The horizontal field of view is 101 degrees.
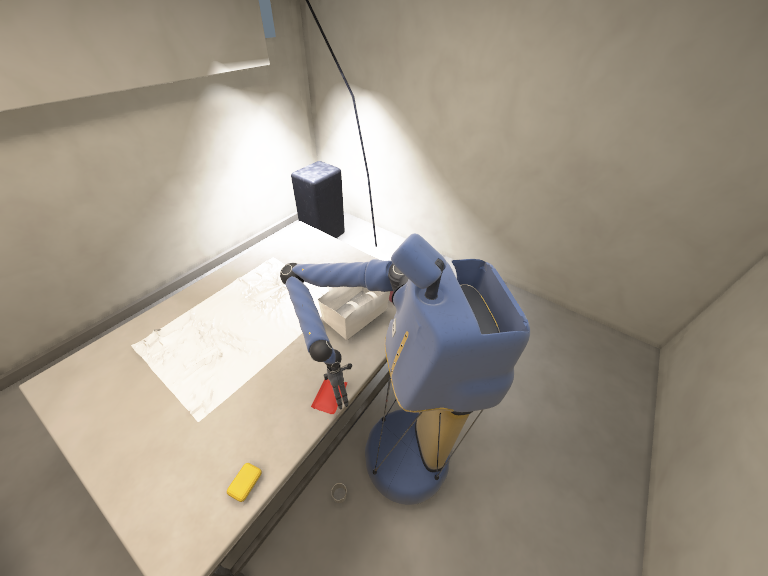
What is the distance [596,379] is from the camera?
2649mm

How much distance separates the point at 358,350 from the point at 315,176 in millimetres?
2138

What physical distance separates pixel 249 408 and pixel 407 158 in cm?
278.3

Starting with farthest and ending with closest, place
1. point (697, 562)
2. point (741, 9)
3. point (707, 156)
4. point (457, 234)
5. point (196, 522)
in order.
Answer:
point (457, 234)
point (707, 156)
point (741, 9)
point (697, 562)
point (196, 522)

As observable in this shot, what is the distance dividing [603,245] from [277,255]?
269.3 centimetres

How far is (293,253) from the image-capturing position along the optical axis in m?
2.435

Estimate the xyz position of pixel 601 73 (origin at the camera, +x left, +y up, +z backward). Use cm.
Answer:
(-144.6, 142.6, -210.3)

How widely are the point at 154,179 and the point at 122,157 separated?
26.7 cm

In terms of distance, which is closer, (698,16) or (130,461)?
(130,461)

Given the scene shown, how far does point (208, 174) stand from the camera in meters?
3.038

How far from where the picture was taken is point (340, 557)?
5.829 feet

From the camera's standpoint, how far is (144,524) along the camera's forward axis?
122.2cm

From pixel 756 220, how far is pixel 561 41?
1.738 meters

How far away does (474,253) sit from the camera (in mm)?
3501

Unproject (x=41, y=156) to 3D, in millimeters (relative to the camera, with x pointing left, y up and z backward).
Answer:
(2257, 867, -2085)

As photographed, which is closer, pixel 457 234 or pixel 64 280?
pixel 64 280

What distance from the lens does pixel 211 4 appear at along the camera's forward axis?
7.222ft

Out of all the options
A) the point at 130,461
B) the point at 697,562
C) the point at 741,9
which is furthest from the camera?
the point at 741,9

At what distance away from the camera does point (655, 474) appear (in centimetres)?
209.1

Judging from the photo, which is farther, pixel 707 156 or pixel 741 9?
pixel 707 156

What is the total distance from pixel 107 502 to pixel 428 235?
3311 millimetres

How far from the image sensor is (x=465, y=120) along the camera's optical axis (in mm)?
2770

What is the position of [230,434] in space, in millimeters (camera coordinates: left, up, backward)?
(713, -681, -1470)
